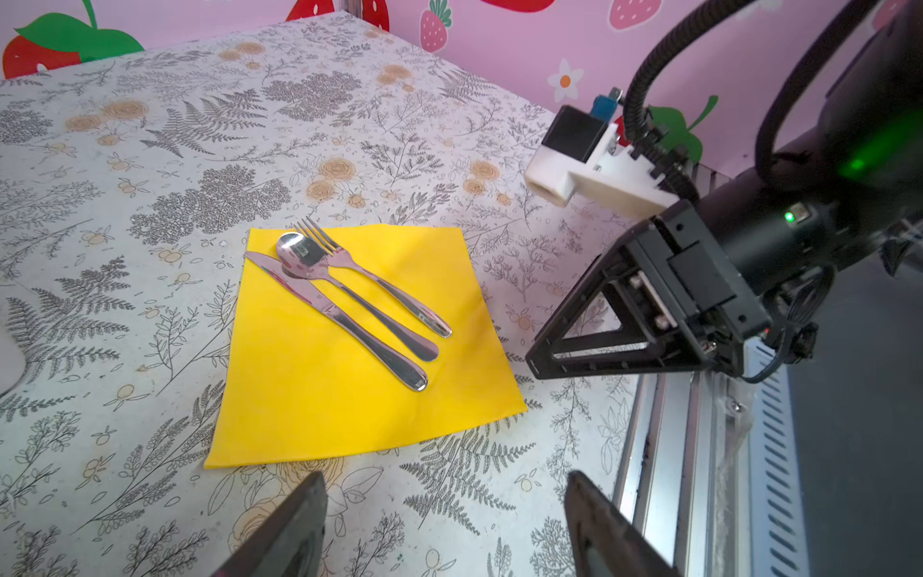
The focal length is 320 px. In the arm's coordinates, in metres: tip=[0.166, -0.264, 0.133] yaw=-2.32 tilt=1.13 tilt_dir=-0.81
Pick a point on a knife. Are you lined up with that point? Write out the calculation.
Knife: pixel (411, 375)
Going straight down, the gripper lands at: (414, 532)
Error right in the picture ≈ -0.009 m
Error up in the picture ≈ 0.092 m
Picture right, in the arm's axes = (cos(yaw), sin(yaw)) = (cos(-2.32), sin(-2.32)) = (-0.681, -0.732)
Picture up, in the arm's axes = (-sin(yaw), cos(yaw)) = (0.732, -0.681)
Move = error right × picture right + error up × picture up = -0.009 × (-0.681, -0.732) + 0.092 × (0.732, -0.681) = (0.073, -0.056) m
New position = tip + move = (0.166, -0.264) + (0.073, -0.056) = (0.239, -0.320) m
Length of the move = √(0.073² + (-0.056)²) = 0.092 m
Lined up (within 0.02 m)? 0.092 ≥ 0.02, so no
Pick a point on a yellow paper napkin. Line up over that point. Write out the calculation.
Yellow paper napkin: pixel (315, 401)
Going straight down, the gripper lands at: (414, 532)
Error right in the picture ≈ -0.073 m
Error up in the picture ≈ 0.070 m
Picture right, in the arm's axes = (cos(yaw), sin(yaw)) = (cos(-2.32), sin(-2.32)) = (-0.681, -0.732)
Picture up, in the arm's axes = (-sin(yaw), cos(yaw)) = (0.732, -0.681)
Move = error right × picture right + error up × picture up = -0.073 × (-0.681, -0.732) + 0.070 × (0.732, -0.681) = (0.101, 0.006) m
New position = tip + move = (0.166, -0.264) + (0.101, 0.006) = (0.267, -0.258) m
Length of the move = √(0.101² + 0.006²) = 0.101 m
Lined up before the move (within 0.02 m)? 0.101 ≥ 0.02, so no
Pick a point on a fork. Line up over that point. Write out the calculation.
Fork: pixel (341, 259)
Going straight down, the gripper lands at: (414, 532)
Error right in the picture ≈ -0.079 m
Error up in the picture ≈ 0.194 m
Picture right, in the arm's axes = (cos(yaw), sin(yaw)) = (cos(-2.32), sin(-2.32)) = (-0.681, -0.732)
Picture up, in the arm's axes = (-sin(yaw), cos(yaw)) = (0.732, -0.681)
Move = error right × picture right + error up × picture up = -0.079 × (-0.681, -0.732) + 0.194 × (0.732, -0.681) = (0.196, -0.074) m
New position = tip + move = (0.166, -0.264) + (0.196, -0.074) = (0.362, -0.338) m
Length of the move = √(0.196² + (-0.074)²) = 0.210 m
Lined up before the move (within 0.02 m)? 0.210 ≥ 0.02, so no
